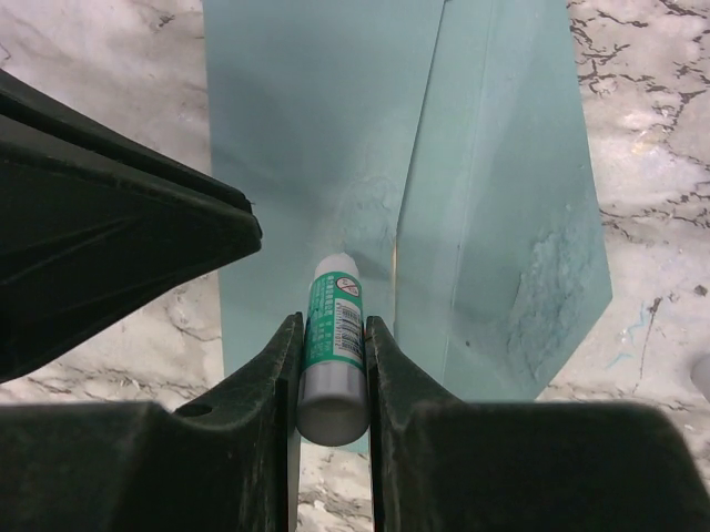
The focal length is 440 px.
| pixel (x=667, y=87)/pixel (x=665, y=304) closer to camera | pixel (x=667, y=87) |
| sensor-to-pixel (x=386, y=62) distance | 164 mm |
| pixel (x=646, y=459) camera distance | 31 mm |
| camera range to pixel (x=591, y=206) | 166 mm |
